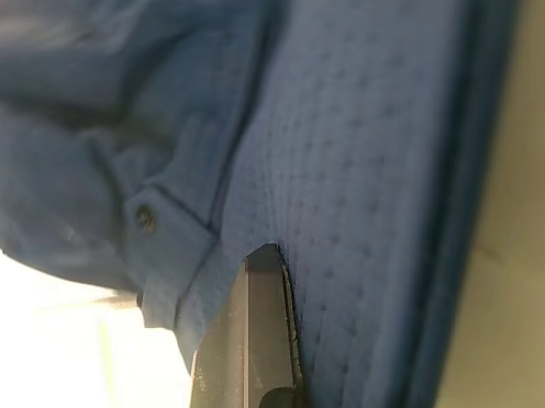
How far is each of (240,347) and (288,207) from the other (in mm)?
31

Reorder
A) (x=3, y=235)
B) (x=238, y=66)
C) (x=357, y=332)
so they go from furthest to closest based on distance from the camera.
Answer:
(x=3, y=235) > (x=238, y=66) > (x=357, y=332)

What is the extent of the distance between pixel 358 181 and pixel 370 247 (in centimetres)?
1.2

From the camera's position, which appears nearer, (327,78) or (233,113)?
(327,78)

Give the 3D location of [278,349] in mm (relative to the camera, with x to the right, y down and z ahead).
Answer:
(1, 21, 62)

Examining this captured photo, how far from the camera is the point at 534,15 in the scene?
0.291 ft

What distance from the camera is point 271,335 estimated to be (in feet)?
0.208

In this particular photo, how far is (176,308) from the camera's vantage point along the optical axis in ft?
0.499

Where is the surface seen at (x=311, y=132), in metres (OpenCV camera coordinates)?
(0.007, -0.014, 0.084)

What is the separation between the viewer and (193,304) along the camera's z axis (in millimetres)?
141

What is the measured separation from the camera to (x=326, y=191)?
0.077 metres

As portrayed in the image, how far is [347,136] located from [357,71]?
0.042ft

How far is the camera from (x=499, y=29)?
90 mm

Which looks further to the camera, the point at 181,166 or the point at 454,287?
the point at 181,166

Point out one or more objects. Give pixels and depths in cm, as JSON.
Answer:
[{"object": "brim fabric", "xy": [354, 180], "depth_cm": 7.5}]

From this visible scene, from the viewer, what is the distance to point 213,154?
0.131 m

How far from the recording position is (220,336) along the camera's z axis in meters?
0.065
